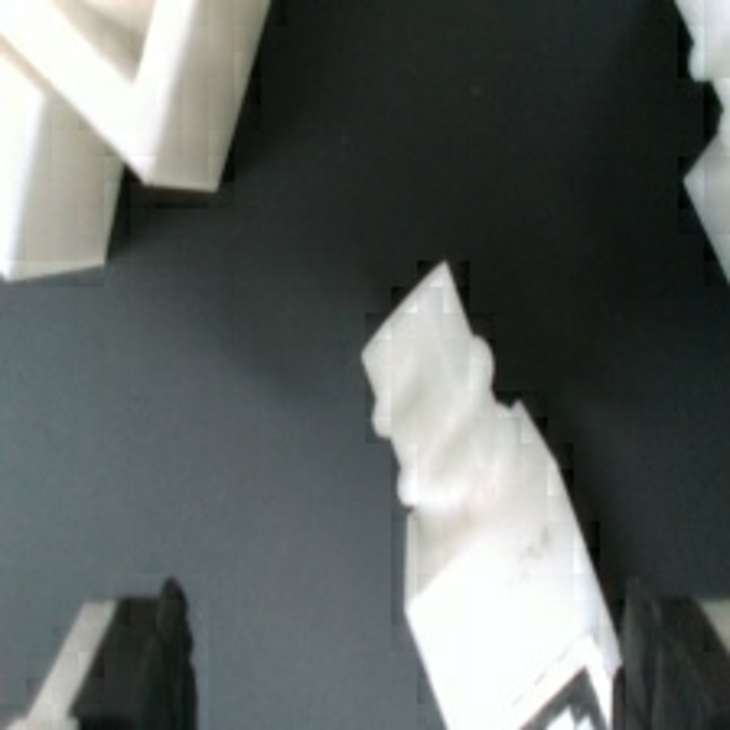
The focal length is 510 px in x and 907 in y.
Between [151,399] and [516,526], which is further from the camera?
[151,399]

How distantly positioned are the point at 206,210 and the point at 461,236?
59 millimetres

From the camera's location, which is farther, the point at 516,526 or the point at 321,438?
the point at 321,438

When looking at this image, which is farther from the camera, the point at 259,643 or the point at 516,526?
the point at 259,643

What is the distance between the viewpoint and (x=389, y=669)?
0.419ft

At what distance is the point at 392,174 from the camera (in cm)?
11.6

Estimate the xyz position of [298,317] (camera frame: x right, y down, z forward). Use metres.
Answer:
(-0.017, -0.005, 0.121)

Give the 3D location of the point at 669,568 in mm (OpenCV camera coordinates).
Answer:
(70, 28, 120)

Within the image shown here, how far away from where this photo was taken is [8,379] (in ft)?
0.416

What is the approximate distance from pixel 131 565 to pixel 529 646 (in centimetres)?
9.5

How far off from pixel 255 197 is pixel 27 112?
4.4 cm

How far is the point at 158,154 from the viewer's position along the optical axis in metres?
0.087

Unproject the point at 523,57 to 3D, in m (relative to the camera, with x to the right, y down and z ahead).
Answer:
(0.033, -0.037, 0.112)

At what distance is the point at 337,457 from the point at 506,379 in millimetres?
41

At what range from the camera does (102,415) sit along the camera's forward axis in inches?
4.96

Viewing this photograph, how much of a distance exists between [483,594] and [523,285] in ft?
0.141

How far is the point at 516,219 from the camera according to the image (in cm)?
11.5

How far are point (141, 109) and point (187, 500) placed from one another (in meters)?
0.060

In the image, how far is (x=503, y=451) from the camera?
0.091m

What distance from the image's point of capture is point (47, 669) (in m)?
0.134

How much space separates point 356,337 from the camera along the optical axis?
12.0 cm
